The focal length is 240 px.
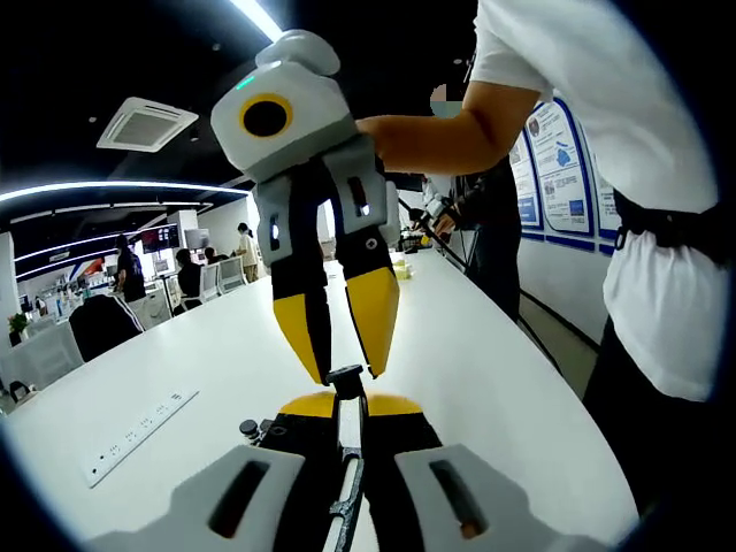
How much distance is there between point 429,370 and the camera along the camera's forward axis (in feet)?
1.09

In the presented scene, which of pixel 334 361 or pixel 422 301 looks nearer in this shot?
pixel 334 361

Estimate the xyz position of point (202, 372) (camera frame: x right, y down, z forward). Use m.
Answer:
(-0.312, 0.187, 0.390)

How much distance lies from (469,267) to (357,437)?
90.9 cm

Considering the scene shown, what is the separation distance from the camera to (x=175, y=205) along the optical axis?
492.9 cm

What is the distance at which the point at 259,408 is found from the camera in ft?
0.94

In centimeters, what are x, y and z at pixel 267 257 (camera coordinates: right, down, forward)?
(-5.3, -1.3, 13.4)

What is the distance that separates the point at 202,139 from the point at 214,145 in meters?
0.36

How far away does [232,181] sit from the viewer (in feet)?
15.99

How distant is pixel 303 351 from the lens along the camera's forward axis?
11.3cm

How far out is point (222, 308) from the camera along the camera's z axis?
87.3cm

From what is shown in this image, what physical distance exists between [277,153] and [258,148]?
12mm

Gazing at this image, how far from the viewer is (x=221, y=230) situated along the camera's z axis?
5745 mm

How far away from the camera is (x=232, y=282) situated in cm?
321.2

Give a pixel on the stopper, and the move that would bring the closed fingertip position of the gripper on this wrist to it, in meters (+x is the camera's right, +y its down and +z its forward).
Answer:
(344, 374), offset (-0.010, -0.015, -0.009)

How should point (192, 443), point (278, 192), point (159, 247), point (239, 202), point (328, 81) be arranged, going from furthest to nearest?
point (239, 202) > point (159, 247) > point (192, 443) > point (278, 192) > point (328, 81)

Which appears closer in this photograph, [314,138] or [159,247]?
[314,138]

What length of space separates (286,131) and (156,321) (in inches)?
128.41
